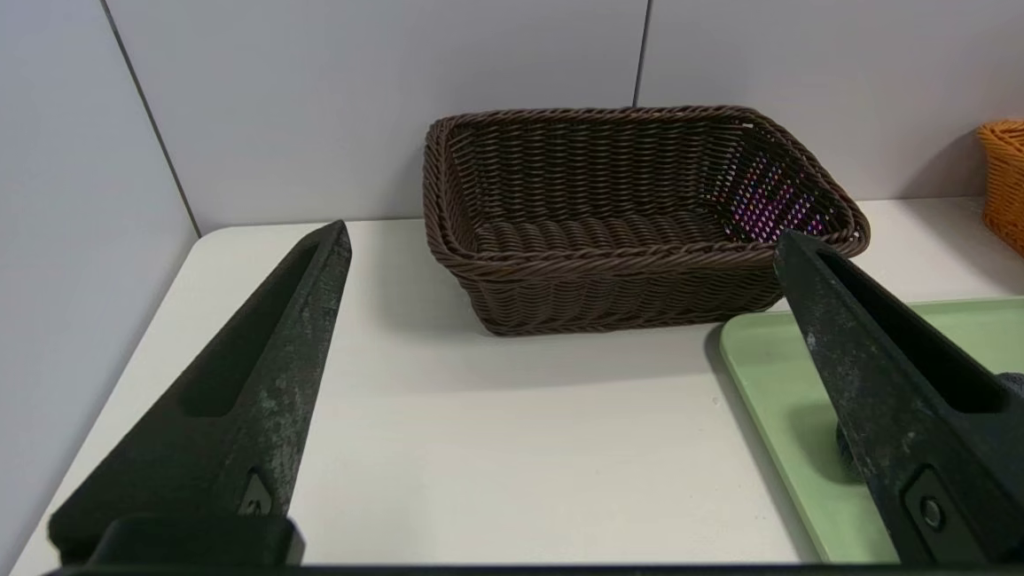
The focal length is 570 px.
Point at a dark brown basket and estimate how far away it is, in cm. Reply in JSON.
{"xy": [609, 213], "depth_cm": 53.5}
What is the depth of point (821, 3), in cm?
45.6
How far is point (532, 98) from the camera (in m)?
0.484
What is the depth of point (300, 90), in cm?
46.0
